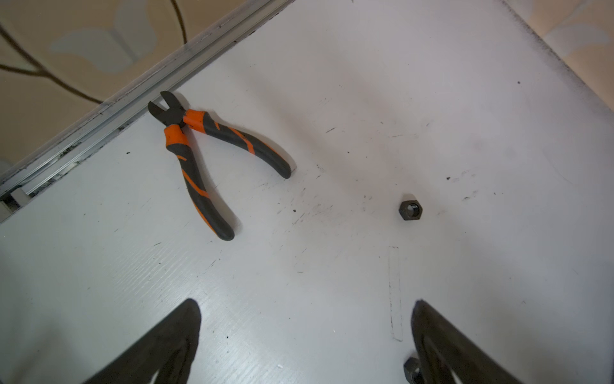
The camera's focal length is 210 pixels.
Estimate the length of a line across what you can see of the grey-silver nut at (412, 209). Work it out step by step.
Actual span ≈ 2.5 cm
Opposite edges: (398, 210), (422, 209)
Apparent span = √((422 − 398)² + (210 − 209)²) = 24 px
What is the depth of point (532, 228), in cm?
26.6
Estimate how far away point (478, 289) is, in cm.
24.4
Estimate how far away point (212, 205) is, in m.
0.205
